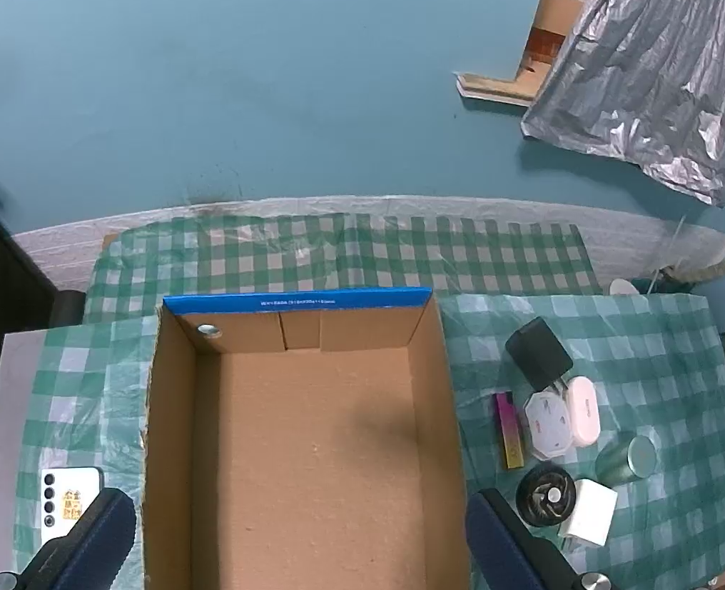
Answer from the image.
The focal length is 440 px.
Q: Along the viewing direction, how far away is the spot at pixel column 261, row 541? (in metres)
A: 0.335m.
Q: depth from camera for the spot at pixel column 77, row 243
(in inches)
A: 35.8in.
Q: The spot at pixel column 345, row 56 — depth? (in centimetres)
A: 63.6cm.
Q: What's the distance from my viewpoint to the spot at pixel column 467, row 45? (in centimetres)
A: 62.2cm.
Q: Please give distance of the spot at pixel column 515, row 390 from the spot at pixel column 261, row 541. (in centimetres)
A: 29.6cm.
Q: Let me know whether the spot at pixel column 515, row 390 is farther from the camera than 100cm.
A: Nope.
